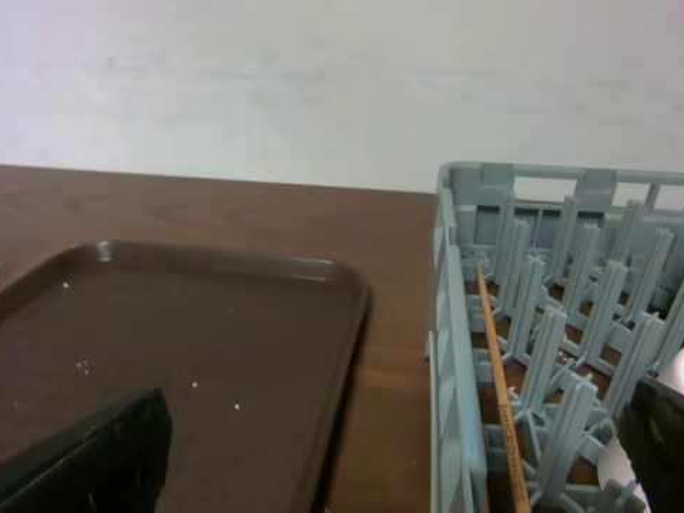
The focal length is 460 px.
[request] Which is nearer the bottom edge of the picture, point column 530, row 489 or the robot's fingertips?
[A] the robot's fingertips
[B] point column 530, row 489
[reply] [B] point column 530, row 489
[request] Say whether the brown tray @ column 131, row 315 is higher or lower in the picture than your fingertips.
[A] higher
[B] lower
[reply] [A] higher
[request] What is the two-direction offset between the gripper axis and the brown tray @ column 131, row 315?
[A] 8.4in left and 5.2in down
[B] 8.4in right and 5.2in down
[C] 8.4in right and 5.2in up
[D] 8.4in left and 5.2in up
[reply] [A] 8.4in left and 5.2in down
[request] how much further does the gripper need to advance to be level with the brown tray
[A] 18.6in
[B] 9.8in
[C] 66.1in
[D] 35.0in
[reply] [B] 9.8in
